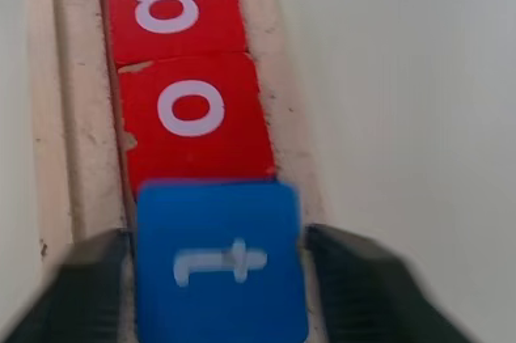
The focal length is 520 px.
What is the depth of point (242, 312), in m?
0.091
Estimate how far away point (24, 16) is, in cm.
13.6
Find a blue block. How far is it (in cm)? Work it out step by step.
Position in the image: (219, 270)
Opposite edges: (137, 269), (300, 265)
Size in the image = sqrt((300 - 137)^2 + (269 - 265)^2) = 163 px
Physical size ≈ 3.0 cm
Distance from the camera = focal length * physical size / size in the image = 520 * 3.0 / 163 = 9.6 cm
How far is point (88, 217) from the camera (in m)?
0.108
